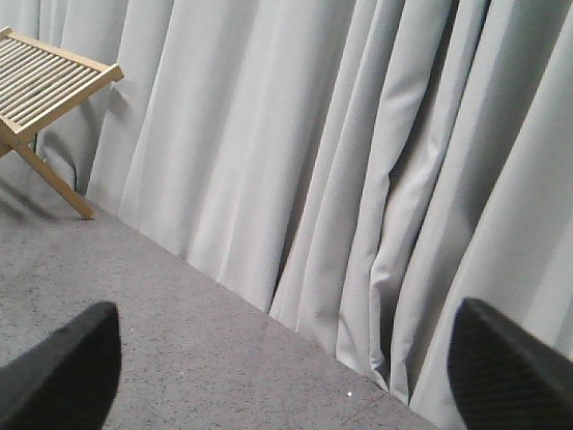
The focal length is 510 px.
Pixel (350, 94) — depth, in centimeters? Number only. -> 62.1
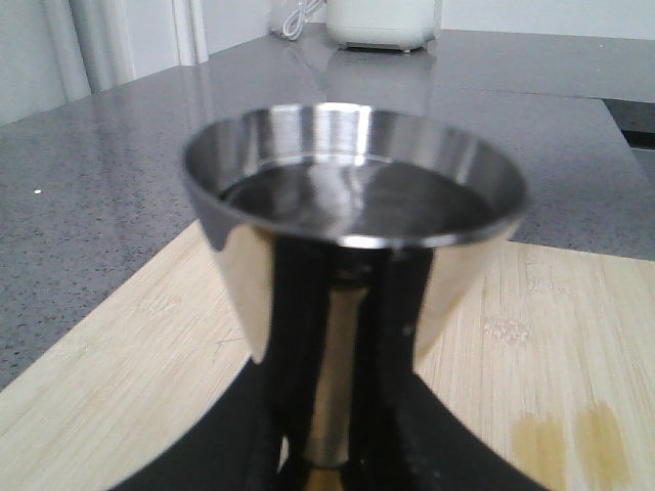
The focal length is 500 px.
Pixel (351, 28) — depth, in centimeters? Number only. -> 93.0
